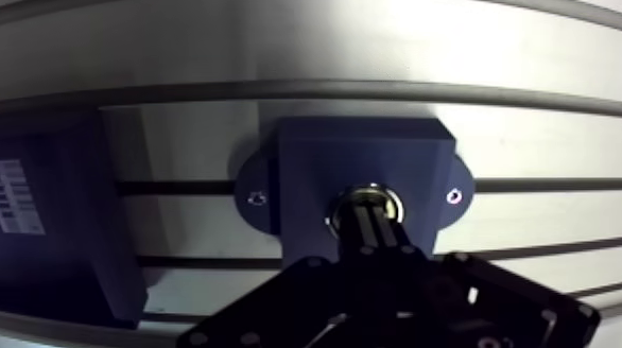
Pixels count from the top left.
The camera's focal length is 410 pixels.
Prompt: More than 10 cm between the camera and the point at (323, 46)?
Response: yes

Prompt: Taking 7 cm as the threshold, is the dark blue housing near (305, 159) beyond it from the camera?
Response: yes

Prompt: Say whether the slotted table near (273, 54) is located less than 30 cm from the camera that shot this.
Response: yes

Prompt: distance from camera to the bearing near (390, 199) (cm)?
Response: Roughly 17.3 cm from the viewpoint.

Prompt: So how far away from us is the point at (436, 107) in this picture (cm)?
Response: Estimated at 18.3 cm.

